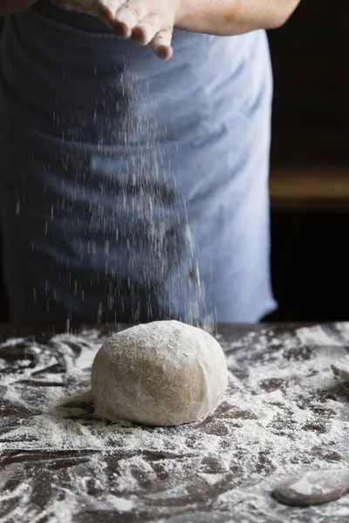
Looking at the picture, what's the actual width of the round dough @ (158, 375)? Around 0.17 m, I'd say.
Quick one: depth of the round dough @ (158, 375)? Depth: 1.51 m.
